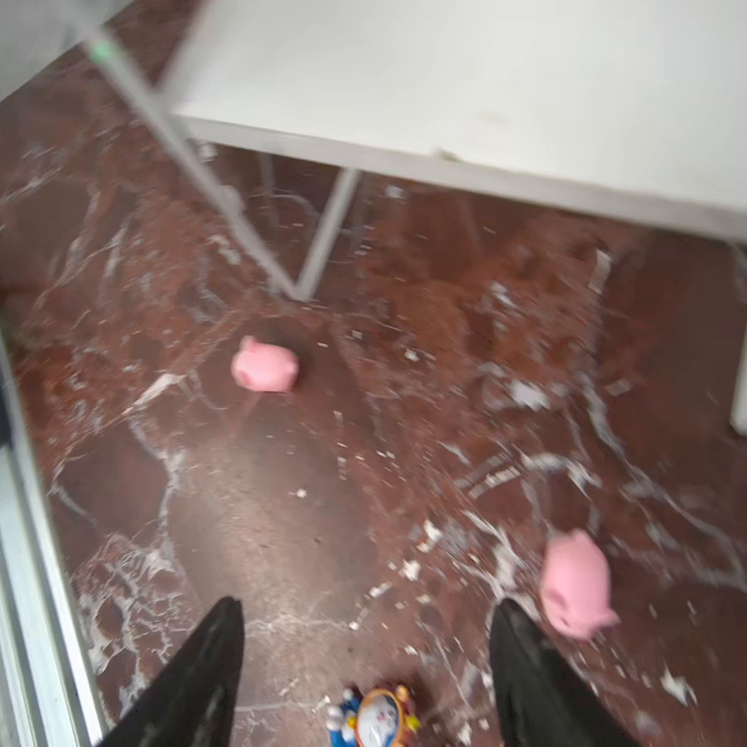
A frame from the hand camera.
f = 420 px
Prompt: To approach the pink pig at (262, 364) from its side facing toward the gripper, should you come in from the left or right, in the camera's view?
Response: right

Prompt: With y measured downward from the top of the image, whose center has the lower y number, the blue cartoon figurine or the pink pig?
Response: the pink pig

